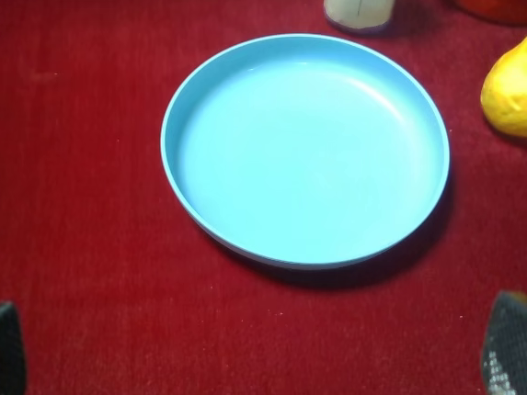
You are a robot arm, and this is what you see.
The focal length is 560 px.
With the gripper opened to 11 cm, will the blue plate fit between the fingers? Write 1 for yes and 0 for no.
0
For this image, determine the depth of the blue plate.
44.2 cm.
